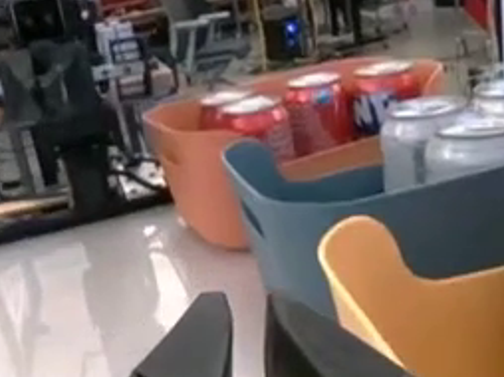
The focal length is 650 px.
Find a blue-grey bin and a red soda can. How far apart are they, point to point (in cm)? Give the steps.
Blue-grey bin: at (457, 219), depth ≈ 34.5 cm
Red soda can: at (258, 120), depth ≈ 59.1 cm
Difference in the image plane ≈ 12.1 cm
Depth difference = 59.1 - 34.5 = 24.6 cm
Straight-line distance = sqrt(difference in the image plane^2 + depth difference^2) = sqrt(12.1^2 + 24.6^2) = 27.4 cm
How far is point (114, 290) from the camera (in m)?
0.61
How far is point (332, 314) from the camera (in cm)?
36.9
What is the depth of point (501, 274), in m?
0.33
